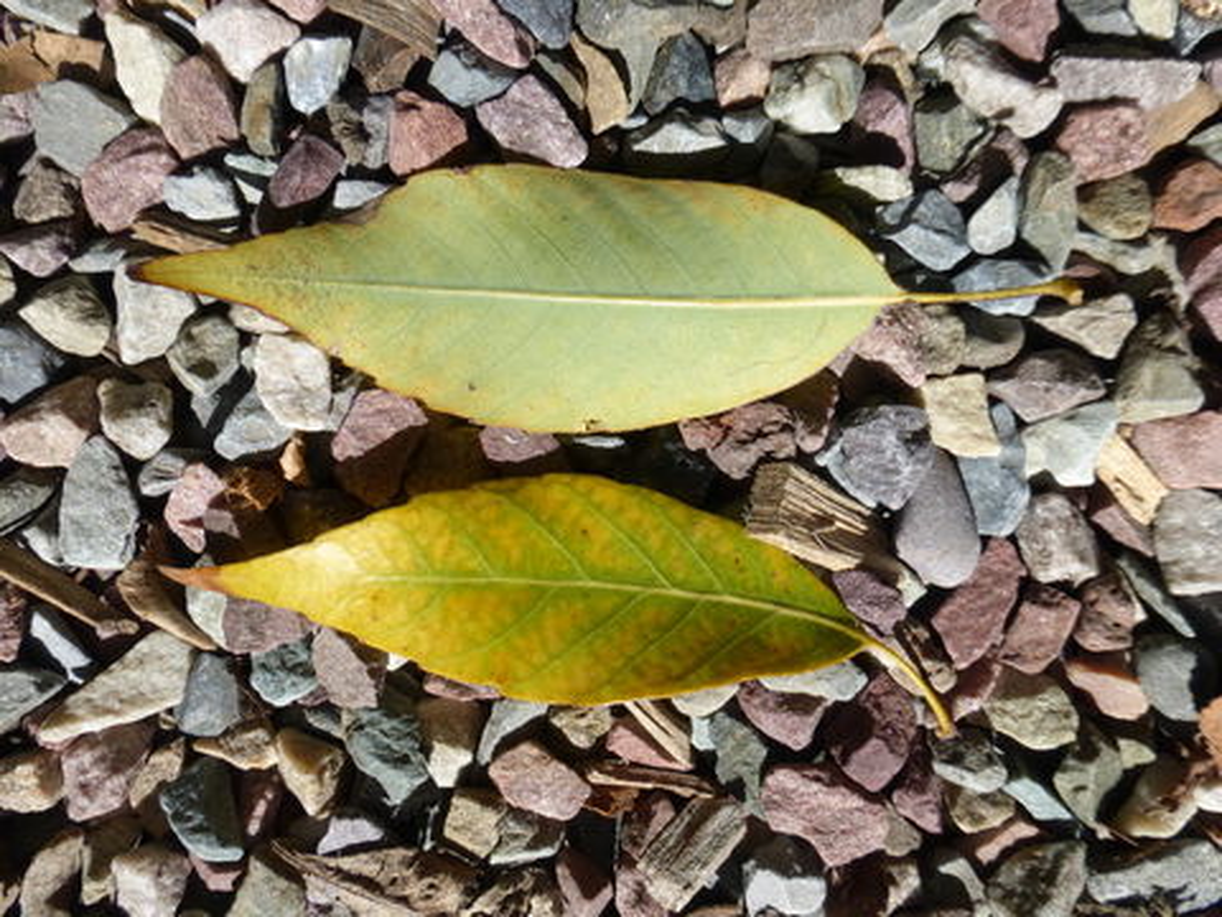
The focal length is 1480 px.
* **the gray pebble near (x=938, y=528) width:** 1.1 centimetres
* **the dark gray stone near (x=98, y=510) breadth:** 1.1 centimetres
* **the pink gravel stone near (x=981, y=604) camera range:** 21.0 centimetres
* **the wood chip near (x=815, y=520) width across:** 1.1 centimetres
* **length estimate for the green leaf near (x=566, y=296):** 11.9 centimetres
